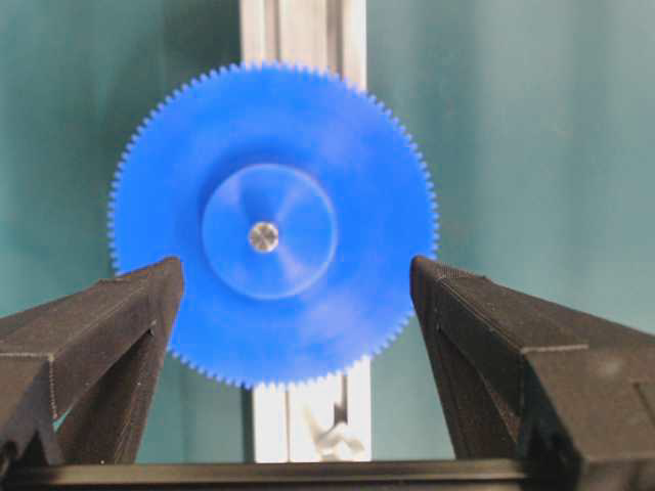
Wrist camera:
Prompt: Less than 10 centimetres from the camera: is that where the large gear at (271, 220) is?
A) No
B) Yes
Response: A

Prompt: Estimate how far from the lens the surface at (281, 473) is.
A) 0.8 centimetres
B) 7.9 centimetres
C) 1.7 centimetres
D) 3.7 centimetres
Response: B

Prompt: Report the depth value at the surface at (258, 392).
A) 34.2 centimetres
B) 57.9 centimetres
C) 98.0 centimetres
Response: A

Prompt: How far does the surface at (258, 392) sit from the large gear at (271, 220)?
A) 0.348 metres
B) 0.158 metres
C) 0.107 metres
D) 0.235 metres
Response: C

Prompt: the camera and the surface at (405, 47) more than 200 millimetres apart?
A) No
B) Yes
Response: B

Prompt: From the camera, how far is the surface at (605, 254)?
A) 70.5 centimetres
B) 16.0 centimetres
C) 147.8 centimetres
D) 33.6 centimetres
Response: D

